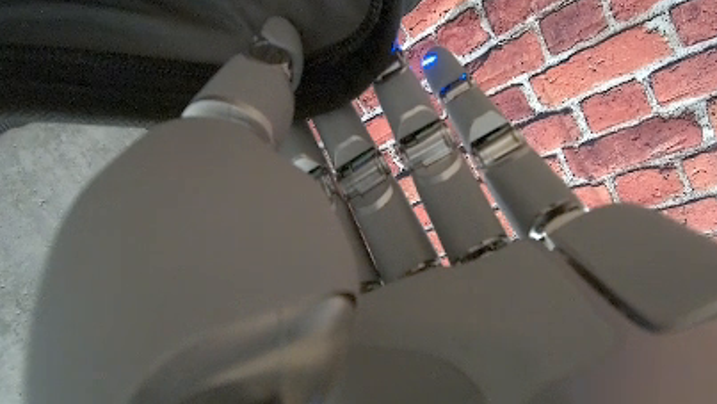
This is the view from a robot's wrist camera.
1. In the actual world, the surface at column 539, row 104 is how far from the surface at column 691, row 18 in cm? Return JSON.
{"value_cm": 21.2}
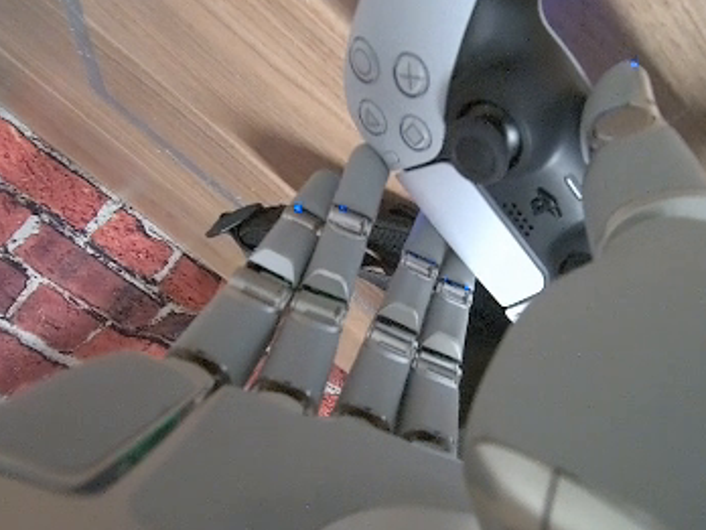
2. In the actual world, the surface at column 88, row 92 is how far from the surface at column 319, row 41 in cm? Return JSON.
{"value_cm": 32.6}
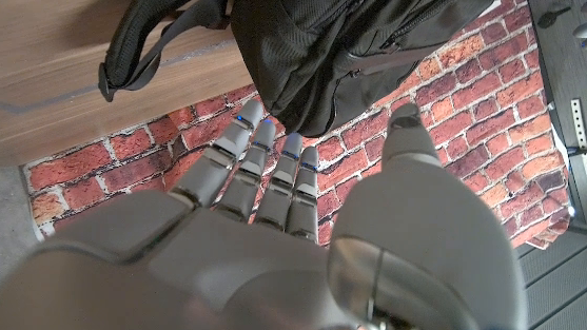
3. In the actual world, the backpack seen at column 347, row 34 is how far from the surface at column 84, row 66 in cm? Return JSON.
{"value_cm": 36.3}
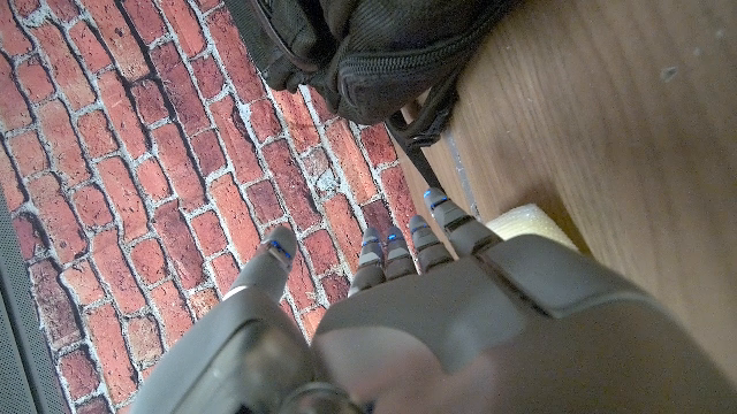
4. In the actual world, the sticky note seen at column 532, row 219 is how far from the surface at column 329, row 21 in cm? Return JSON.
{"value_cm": 15.6}
